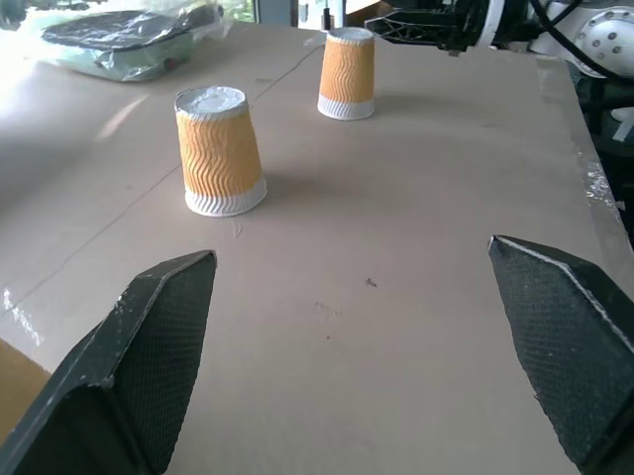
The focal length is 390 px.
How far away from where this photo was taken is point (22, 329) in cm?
23.6

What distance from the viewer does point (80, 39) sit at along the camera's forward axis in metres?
0.502

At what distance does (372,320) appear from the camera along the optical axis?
246mm

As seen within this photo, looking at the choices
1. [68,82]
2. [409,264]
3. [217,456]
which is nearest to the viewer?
[217,456]

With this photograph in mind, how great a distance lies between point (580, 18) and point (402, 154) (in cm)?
20.8

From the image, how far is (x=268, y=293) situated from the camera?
0.858 ft

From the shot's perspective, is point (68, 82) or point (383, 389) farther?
point (68, 82)

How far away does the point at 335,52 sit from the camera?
1.336 feet

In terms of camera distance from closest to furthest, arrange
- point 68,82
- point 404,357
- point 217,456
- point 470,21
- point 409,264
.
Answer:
point 217,456 → point 404,357 → point 409,264 → point 470,21 → point 68,82

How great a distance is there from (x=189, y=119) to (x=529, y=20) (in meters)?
0.311

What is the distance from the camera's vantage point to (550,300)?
0.076 metres

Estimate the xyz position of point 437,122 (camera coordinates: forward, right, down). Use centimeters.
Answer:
(44.8, 13.9, -13.6)

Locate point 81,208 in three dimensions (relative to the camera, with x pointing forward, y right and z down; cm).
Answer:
(32.5, -19.7, -2.7)

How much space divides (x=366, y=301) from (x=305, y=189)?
135mm

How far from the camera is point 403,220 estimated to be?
1.064ft

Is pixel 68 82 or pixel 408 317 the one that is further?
pixel 68 82

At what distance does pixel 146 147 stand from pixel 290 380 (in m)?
0.300

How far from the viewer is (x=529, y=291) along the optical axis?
0.272ft

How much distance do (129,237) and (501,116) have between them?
0.416 m

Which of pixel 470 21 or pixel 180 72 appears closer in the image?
pixel 470 21

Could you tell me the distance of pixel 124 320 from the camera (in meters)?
0.065

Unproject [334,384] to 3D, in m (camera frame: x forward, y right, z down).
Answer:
(0.215, 0.010, 0.080)

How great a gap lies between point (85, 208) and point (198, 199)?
0.098 metres
